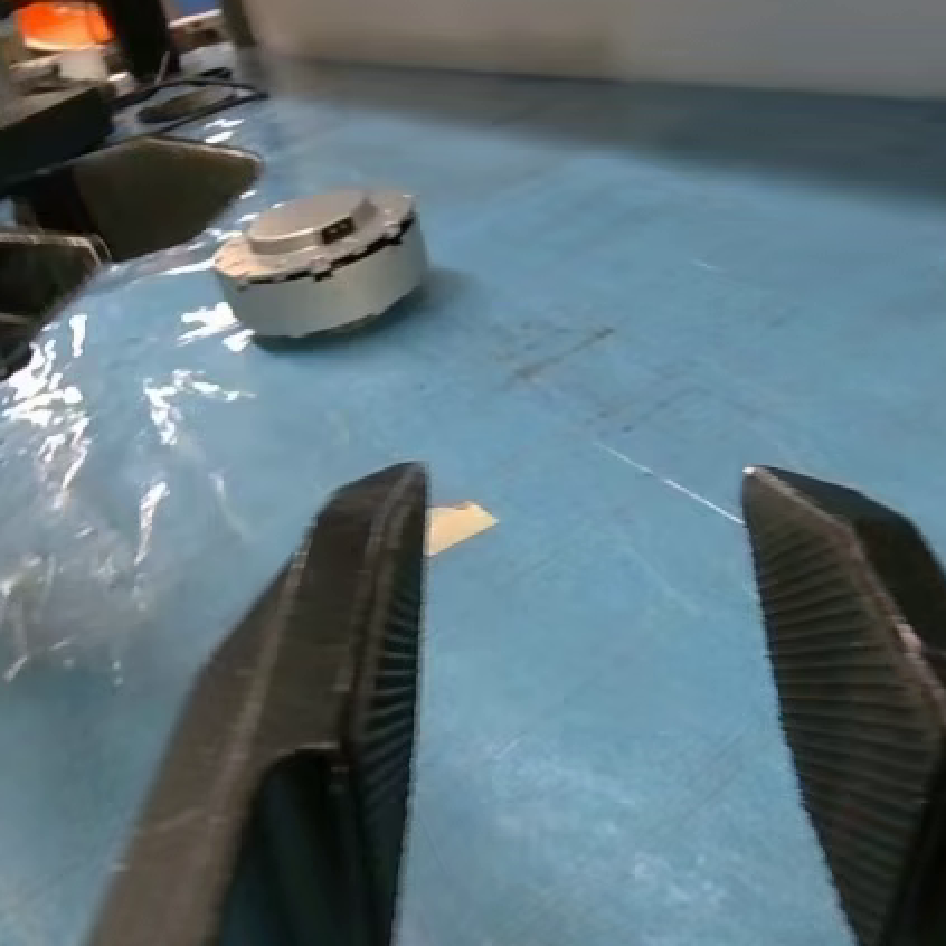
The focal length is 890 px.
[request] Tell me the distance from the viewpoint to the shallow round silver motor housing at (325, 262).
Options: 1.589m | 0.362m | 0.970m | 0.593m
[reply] 0.362m
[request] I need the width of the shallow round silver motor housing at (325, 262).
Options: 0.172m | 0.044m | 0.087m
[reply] 0.087m
